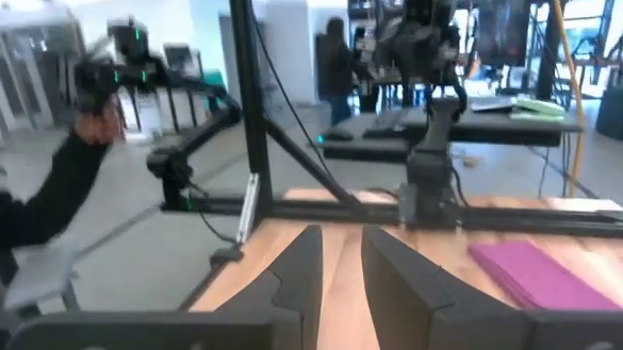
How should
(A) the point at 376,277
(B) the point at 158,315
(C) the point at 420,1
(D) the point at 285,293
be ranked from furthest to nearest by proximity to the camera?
(C) the point at 420,1 → (A) the point at 376,277 → (D) the point at 285,293 → (B) the point at 158,315

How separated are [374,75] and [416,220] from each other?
1.048ft

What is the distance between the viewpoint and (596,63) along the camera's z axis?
4328 mm

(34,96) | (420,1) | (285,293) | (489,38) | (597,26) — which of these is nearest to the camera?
(285,293)

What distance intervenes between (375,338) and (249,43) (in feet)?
1.851

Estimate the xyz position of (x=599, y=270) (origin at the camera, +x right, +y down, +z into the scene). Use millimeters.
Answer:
(455, 152, 536)

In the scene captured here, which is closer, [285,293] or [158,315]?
[158,315]

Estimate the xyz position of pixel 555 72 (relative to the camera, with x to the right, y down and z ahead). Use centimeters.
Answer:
(75.5, -31.6, 105.0)

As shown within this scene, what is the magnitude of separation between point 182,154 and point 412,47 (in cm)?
59.7

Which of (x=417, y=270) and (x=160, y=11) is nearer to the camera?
(x=417, y=270)

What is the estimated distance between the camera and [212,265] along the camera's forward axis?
628 millimetres

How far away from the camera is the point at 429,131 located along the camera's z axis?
684mm

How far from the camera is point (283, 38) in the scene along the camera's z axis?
16.533ft

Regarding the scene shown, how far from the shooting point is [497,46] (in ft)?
3.122

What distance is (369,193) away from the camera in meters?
0.878

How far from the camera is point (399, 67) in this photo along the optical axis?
487mm

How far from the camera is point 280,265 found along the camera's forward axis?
0.076 m

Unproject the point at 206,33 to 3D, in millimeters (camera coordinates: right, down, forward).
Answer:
(-1514, -2035, 4946)

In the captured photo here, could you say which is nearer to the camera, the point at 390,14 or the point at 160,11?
the point at 390,14

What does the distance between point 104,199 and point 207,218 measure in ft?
9.913

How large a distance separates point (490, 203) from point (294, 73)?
4.709 metres

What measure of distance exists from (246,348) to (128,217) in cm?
325.5

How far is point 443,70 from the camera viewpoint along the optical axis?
48.9 cm
